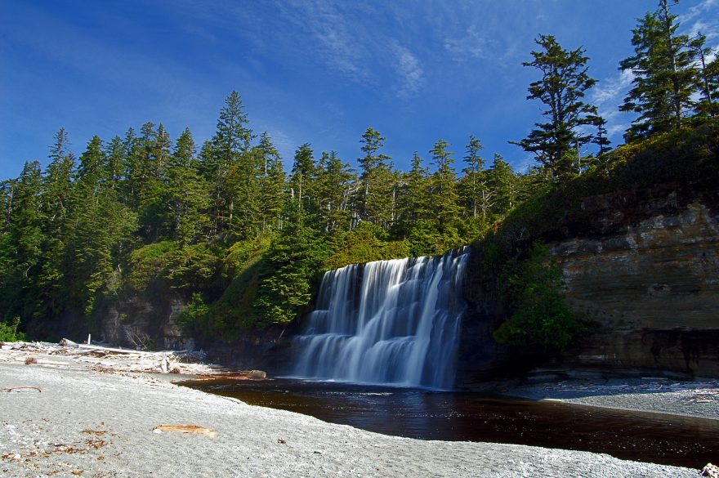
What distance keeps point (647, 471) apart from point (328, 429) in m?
6.30

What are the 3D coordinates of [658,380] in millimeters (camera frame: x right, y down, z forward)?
(11480, 5419, 17328)

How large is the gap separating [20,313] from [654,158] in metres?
64.5

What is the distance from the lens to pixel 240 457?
7211 mm

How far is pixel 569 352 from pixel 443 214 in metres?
24.3

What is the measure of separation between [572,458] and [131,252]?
51029 mm

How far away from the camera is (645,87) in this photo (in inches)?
1187

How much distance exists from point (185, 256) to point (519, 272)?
1229 inches

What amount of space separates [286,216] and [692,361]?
36.6 metres

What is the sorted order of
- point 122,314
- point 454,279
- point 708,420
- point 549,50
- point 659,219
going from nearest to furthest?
point 708,420 < point 659,219 < point 454,279 < point 549,50 < point 122,314

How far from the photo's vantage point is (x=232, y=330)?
36031 millimetres

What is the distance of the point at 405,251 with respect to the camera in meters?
39.1

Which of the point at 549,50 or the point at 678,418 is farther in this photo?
the point at 549,50

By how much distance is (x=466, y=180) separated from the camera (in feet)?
176

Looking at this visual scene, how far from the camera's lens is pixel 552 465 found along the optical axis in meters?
7.71

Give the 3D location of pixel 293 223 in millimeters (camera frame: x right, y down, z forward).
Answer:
(-5038, -1189, 34625)

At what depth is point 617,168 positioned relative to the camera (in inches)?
820

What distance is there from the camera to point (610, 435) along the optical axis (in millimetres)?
10992

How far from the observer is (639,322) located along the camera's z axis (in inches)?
719

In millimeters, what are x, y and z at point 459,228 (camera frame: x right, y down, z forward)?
(9342, -991, 42188)

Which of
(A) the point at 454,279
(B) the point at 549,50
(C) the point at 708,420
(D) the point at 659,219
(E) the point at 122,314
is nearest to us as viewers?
(C) the point at 708,420

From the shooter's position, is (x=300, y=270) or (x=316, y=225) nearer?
(x=300, y=270)

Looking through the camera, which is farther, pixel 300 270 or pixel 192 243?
pixel 192 243
